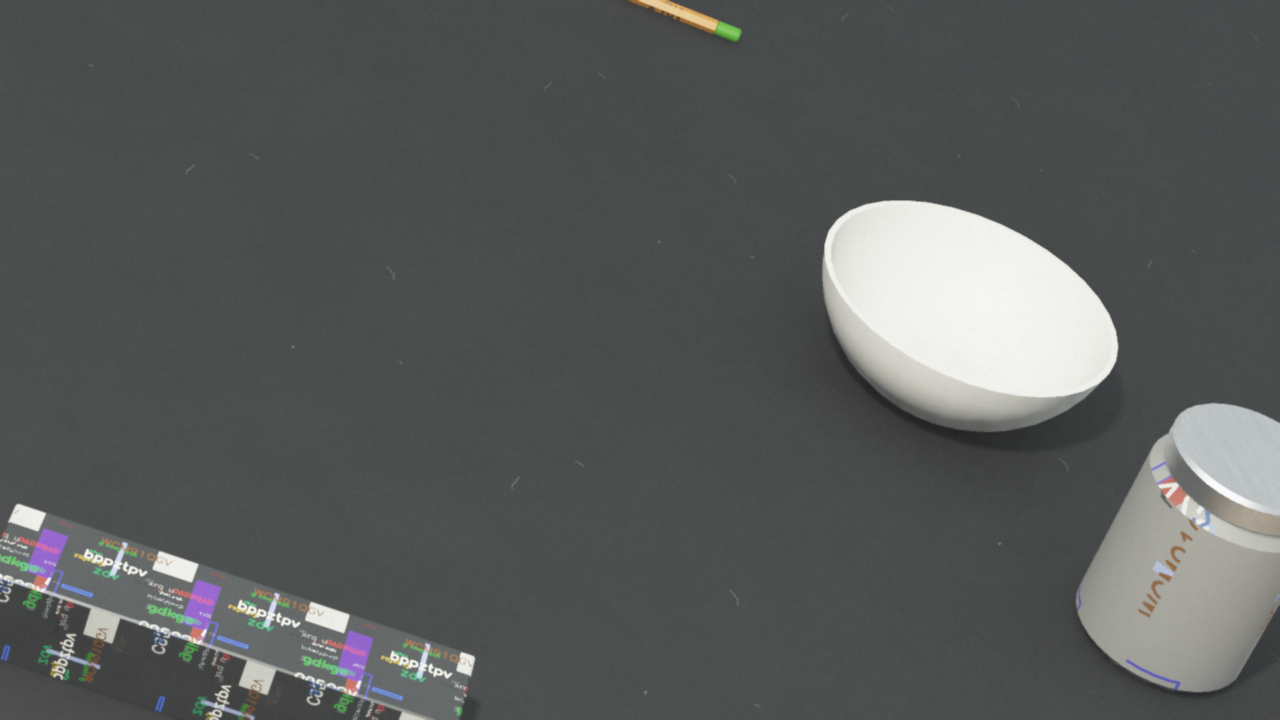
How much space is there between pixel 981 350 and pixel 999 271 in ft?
0.137

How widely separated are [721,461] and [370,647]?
0.290 m

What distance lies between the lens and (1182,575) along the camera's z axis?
4.929 feet

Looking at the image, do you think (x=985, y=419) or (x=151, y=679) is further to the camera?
(x=985, y=419)

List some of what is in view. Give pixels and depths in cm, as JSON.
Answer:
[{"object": "jar", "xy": [1192, 554], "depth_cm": 149.6}]

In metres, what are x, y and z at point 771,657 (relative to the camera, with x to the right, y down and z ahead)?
(0.057, 0.128, 1.469)

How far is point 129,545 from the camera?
4.357 feet

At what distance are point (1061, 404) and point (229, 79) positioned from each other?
44.1 centimetres

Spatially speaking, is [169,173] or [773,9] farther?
[773,9]

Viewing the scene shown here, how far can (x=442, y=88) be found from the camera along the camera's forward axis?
175.0 cm

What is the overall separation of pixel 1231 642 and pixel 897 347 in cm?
20.8

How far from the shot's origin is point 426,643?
133.9 centimetres

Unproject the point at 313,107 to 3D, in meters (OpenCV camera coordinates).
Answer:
(-0.163, -0.126, 1.696)

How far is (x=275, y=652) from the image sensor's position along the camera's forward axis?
4.286 feet

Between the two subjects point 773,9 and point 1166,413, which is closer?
point 1166,413

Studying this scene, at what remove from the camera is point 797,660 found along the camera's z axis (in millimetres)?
1473

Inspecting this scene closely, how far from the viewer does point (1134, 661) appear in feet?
5.025

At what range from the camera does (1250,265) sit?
6.160 ft
